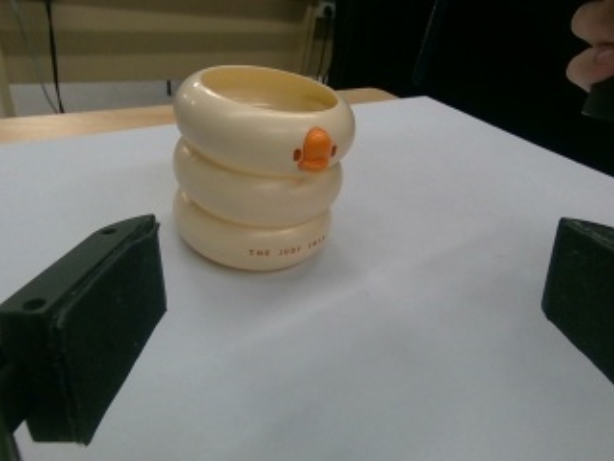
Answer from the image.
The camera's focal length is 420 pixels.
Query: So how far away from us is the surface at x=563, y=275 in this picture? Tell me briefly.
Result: About 3.5 in.
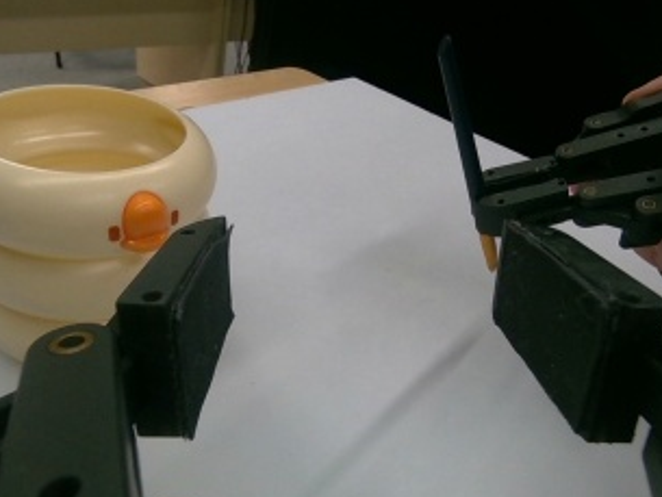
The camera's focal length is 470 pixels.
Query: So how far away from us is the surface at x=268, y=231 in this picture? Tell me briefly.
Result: About 12.8 in.
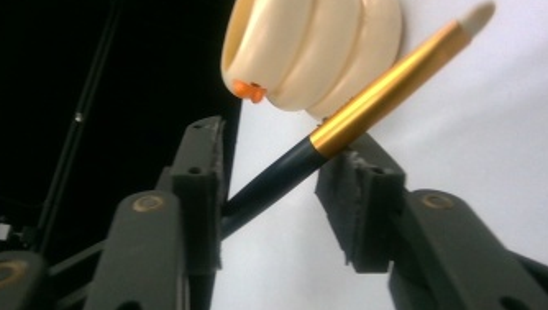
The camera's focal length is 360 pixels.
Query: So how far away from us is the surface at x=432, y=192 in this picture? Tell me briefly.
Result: About 3.2 in.
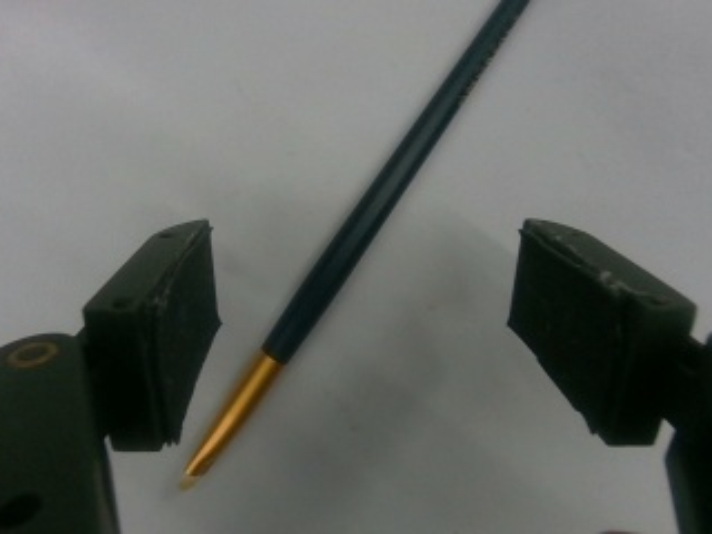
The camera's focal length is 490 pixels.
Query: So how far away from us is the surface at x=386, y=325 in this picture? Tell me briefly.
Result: About 4.8 in.
